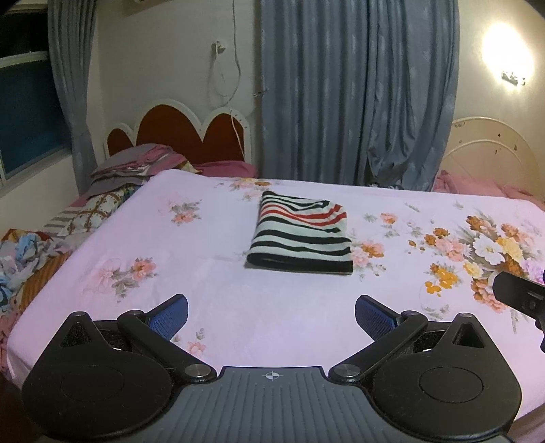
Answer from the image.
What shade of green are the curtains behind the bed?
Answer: The curtains aren't green; they are blue-grey.
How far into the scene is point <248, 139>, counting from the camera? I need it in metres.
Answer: 1.81 m
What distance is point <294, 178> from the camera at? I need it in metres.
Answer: 1.89 m
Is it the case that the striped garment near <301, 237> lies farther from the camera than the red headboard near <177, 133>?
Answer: no
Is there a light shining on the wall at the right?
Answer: Yes, there is.
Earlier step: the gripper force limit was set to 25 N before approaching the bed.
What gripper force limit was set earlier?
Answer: 25 N
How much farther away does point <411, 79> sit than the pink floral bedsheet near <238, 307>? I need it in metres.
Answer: 0.88 m
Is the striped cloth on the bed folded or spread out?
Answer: The striped cloth is folded.
